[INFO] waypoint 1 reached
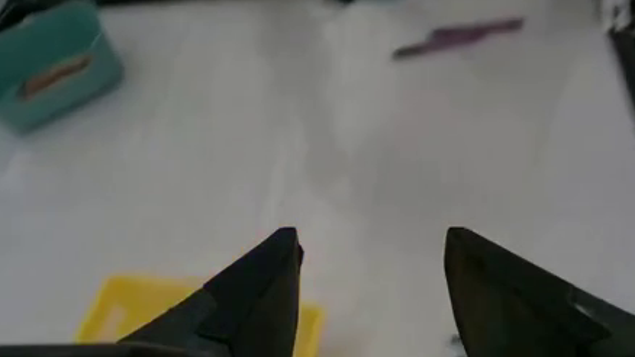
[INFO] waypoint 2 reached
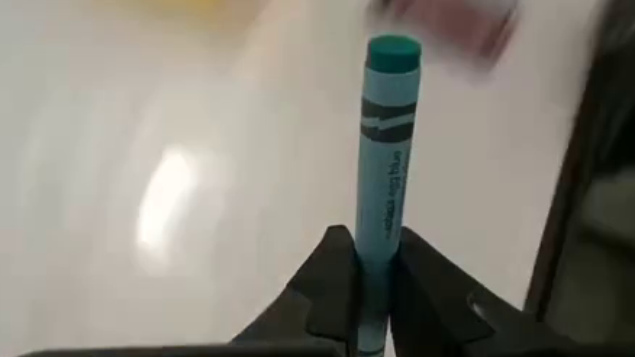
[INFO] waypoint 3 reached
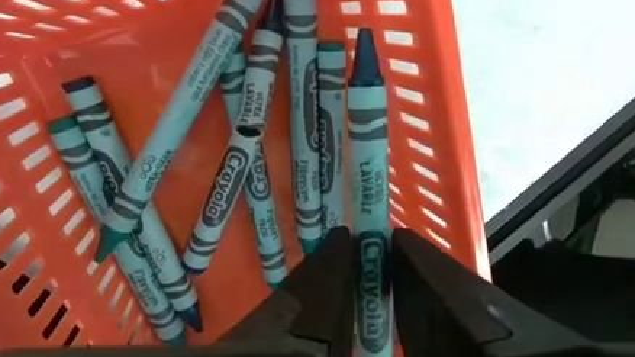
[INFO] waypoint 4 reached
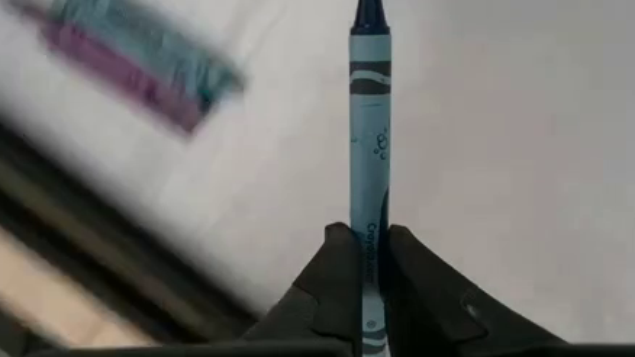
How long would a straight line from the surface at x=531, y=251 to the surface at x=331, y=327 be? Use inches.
7.0 inches
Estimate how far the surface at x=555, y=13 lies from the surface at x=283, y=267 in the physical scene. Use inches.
6.7 inches
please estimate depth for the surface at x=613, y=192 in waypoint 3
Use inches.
6.8 inches
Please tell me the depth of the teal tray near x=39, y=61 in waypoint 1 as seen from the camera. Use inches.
21.2 inches
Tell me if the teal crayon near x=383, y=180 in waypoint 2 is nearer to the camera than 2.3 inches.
no
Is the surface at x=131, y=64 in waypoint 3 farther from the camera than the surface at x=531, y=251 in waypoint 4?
no
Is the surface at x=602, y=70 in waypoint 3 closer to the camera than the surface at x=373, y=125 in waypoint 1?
yes
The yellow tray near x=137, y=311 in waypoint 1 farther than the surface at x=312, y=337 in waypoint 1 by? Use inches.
1.8 inches
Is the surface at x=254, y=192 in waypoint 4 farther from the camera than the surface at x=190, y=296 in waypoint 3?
yes
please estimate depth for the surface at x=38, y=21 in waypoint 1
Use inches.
20.2 inches
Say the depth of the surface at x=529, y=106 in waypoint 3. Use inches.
5.8 inches
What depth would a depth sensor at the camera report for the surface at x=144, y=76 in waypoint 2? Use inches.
11.0 inches
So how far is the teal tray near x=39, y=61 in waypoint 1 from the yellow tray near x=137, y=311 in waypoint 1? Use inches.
14.1 inches
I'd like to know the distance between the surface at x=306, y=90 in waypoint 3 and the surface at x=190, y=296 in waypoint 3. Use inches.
2.8 inches
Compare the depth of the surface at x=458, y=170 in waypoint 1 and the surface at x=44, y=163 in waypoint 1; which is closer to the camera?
the surface at x=458, y=170 in waypoint 1
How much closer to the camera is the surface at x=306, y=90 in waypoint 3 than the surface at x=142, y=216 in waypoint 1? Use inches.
11.8 inches
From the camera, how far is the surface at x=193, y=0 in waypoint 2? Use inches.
11.6 inches
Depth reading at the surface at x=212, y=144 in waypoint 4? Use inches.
8.9 inches
